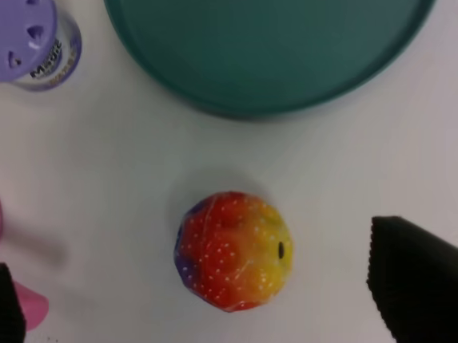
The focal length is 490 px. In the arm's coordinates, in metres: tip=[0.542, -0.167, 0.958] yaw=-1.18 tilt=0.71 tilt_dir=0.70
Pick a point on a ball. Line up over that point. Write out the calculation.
Ball: at (234, 250)
Where the gripper would land: (269, 296)
Gap right in the image ≈ -0.016 m
Gap up in the image ≈ 0.023 m
Image right, in the arm's axes = (cos(yaw), sin(yaw)) = (cos(-1.18), sin(-1.18)) = (0.381, -0.925)
Image up, in the arm's axes = (-sin(yaw), cos(yaw)) = (0.925, 0.381)
Move = gap right × image right + gap up × image up = -0.016 × (0.381, -0.925) + 0.023 × (0.925, 0.381) = (0.015, 0.024) m
New position = tip + move = (0.542, -0.167) + (0.015, 0.024) = (0.557, -0.143) m
Distance to move = √(0.015² + 0.024²) = 0.028 m
Lined up before the move (within 0.02 m)? 0.028 ≥ 0.02, so no
